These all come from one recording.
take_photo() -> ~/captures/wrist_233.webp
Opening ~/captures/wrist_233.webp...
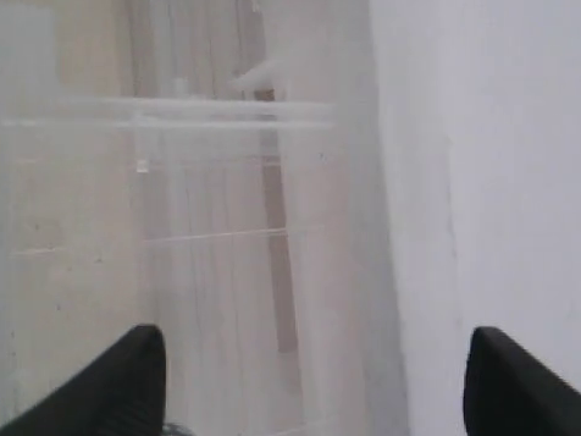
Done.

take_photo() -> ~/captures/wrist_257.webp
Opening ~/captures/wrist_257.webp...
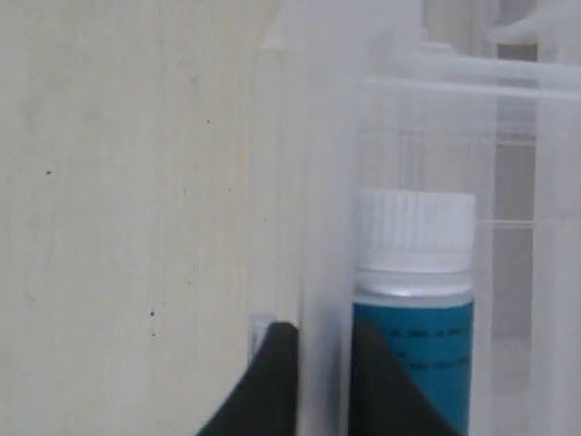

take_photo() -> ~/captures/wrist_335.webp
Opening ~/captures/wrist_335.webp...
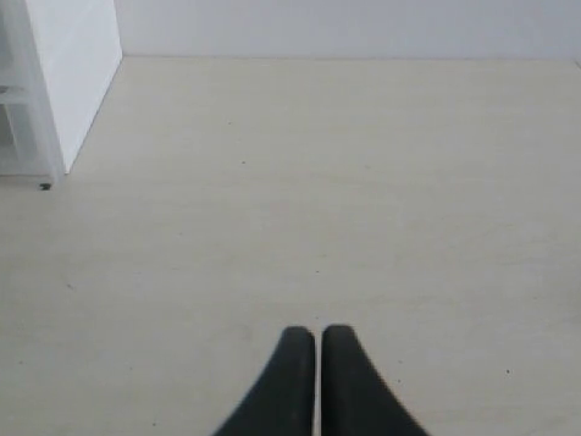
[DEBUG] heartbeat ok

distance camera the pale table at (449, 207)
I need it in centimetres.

Looks like 44.9 cm.

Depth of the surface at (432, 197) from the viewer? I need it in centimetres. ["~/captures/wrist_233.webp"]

14.4 cm or so.

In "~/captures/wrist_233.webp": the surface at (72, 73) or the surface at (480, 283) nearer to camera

I'd say the surface at (480, 283).

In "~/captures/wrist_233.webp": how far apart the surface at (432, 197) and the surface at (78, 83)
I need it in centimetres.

Somewhere around 26.0 cm.

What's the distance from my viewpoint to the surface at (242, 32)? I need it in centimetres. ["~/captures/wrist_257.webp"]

Roughly 31.8 cm from the viewpoint.

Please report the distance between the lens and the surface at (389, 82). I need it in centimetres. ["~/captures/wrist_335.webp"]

That's 62.1 cm.

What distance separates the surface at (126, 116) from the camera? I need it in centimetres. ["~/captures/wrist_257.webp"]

30.5 cm, roughly.

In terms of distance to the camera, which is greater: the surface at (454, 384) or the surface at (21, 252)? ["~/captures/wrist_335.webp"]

The surface at (21, 252) is further away.

